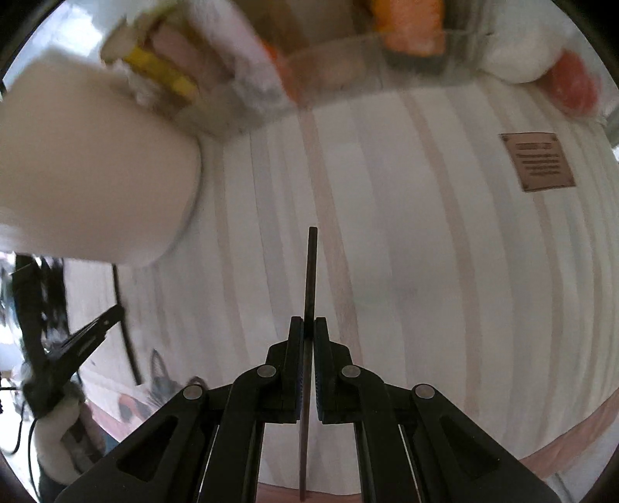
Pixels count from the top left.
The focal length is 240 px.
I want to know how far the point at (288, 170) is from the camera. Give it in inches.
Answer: I'd estimate 6.3 inches.
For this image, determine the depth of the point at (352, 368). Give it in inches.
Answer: About 3.1 inches.
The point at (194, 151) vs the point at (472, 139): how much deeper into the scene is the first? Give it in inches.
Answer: The point at (194, 151) is farther by 2.5 inches.
